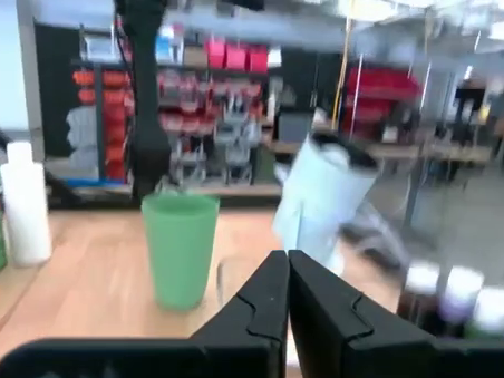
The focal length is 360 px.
Sweeping your eyes across from the right edge, would the green cup be seen before or after the midpoint? Answer: After.
If you flipped this picture across its vertical axis, on which side of the white-capped bottle seen at column 21, row 172 would the green cup be: right or left? Answer: Left.
If the wrist turned the camera away from the white-capped bottle seen at column 21, row 172, would it be turning right or left? Answer: Right.
